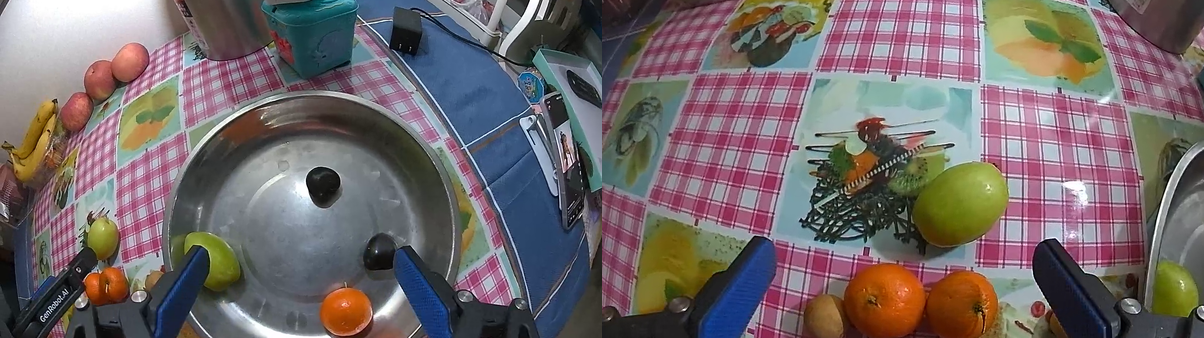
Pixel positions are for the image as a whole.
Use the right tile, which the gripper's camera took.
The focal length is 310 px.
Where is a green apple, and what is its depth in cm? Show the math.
Pixel: (959, 204)
Opposite edges: (919, 231), (1004, 177)
Span in pixels = √((1004 − 919)² + (231 − 177)²) = 101 px
True span ≈ 5.1 cm
Distance from the camera = focal length × true span / span in pixels = 310 × 5.1 / 101 = 15.7 cm
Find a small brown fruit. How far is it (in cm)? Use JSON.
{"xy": [824, 319], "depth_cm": 13.4}
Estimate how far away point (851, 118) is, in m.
0.208
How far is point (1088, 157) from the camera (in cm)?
18.5
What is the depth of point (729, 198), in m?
0.186
